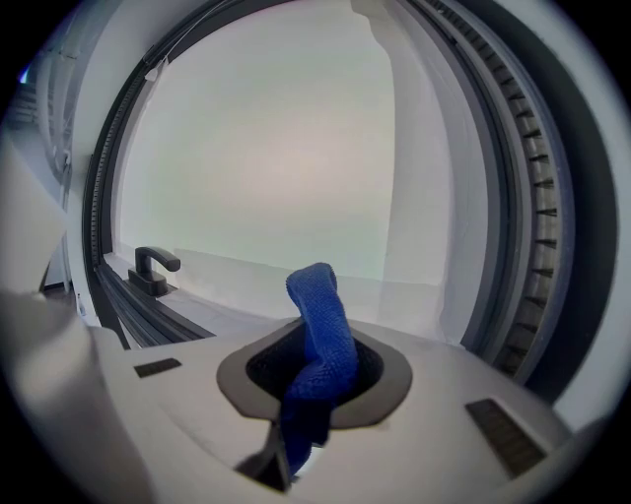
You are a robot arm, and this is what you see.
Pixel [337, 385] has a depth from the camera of 6 centimeters.
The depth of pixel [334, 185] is 11 centimeters.
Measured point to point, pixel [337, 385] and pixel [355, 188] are 13 centimeters apart.
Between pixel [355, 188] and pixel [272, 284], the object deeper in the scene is pixel [272, 284].
